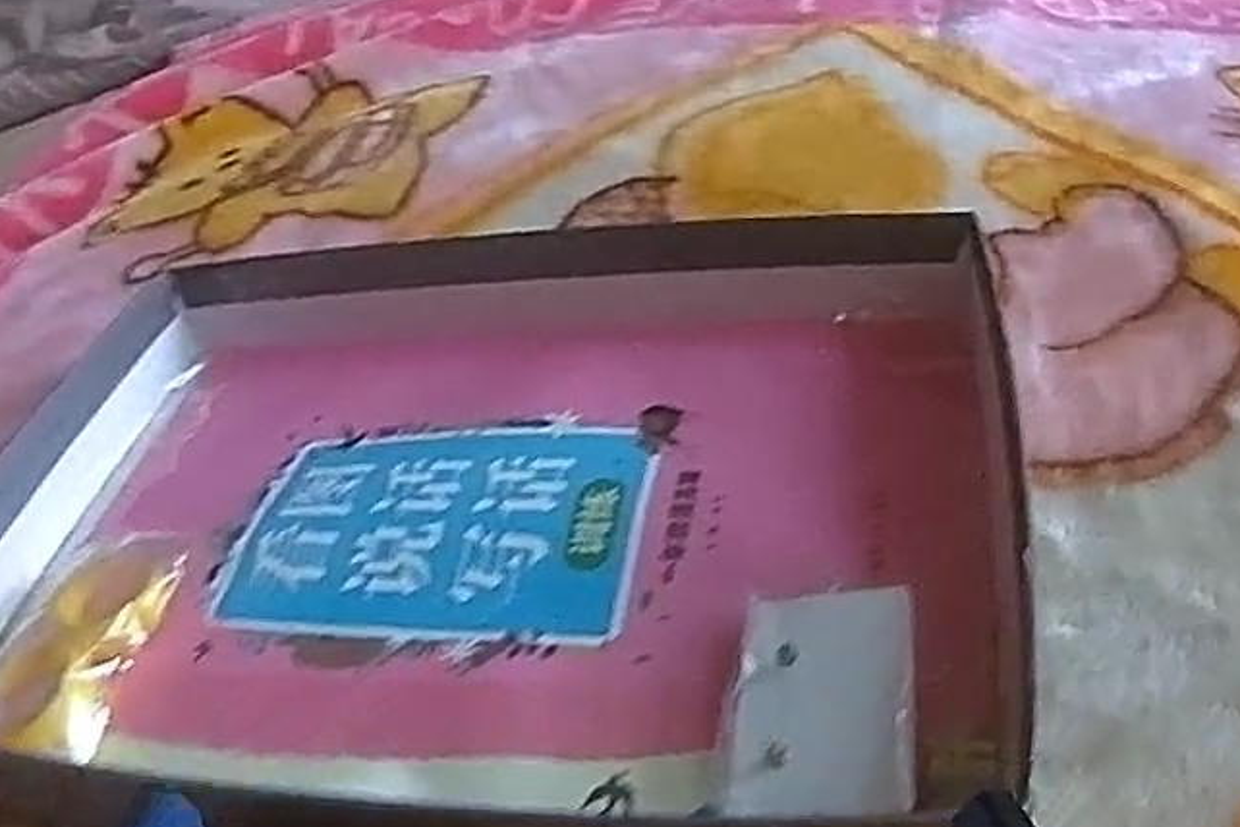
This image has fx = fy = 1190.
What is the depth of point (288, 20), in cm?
71.8
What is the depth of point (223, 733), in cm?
29.9
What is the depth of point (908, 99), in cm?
51.8
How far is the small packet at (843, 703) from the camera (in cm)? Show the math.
Actual size ≈ 4.2 cm
Endpoints: (727, 703), (914, 703)
Size in pixels = 914 − 727 = 187 px
Depth = focal length × actual size / size in pixels = 1190 × 4.2 / 187 = 26.7 cm
